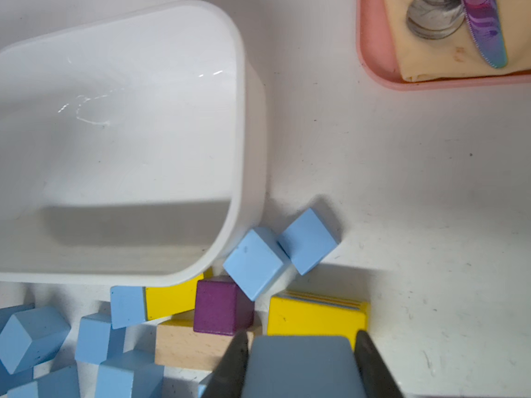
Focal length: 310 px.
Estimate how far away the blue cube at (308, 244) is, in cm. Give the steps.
Actual size ≈ 2.9 cm
Opposite edges: (292, 223), (321, 260)
Size in the image = √((321 − 292)² + (260 − 223)²) = 47 px
Depth = focal length × actual size ÷ size in the image = 310 × 2.9 ÷ 47 = 19.1 cm
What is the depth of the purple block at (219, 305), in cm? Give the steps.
Actual size ≈ 3.8 cm
Opposite edges: (195, 303), (253, 308)
Size in the image = √((253 − 195)² + (308 − 303)²) = 58 px
Depth = focal length × actual size ÷ size in the image = 310 × 3.8 ÷ 58 = 20.3 cm
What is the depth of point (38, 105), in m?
0.28
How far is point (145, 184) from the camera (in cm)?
26.0
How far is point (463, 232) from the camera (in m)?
0.19
